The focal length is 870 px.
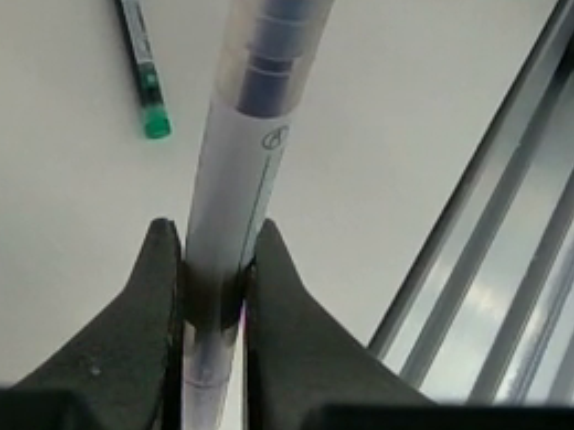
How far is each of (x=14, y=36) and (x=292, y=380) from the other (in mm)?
270

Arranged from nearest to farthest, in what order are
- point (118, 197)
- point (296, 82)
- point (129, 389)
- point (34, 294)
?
point (129, 389), point (296, 82), point (34, 294), point (118, 197)

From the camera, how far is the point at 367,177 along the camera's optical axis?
366 mm

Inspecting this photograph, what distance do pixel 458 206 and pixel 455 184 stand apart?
0.037 feet

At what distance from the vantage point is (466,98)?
40.3cm

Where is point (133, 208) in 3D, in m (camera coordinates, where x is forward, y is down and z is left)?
(0.318, -0.003, 0.057)

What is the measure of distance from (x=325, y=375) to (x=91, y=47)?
0.886 ft

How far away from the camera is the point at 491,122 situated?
0.413 m

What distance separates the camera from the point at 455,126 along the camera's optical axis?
395 millimetres

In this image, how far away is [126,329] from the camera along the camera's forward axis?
0.096m

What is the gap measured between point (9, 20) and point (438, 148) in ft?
0.623

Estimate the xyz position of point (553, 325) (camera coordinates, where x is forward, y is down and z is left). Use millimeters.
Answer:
(378, 45, -111)

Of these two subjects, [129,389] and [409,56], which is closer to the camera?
[129,389]

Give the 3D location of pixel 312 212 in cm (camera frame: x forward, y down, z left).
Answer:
(34.9, -0.1, -1.0)

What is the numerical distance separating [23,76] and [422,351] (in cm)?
18.6

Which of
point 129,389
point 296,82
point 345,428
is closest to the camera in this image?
point 345,428

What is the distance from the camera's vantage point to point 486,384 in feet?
1.163

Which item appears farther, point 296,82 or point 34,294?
point 34,294

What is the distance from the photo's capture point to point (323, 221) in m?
0.350

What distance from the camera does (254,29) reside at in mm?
96

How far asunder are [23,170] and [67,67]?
4.6cm

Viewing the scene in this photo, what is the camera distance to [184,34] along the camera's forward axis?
34.9 cm

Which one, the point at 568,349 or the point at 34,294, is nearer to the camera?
the point at 34,294
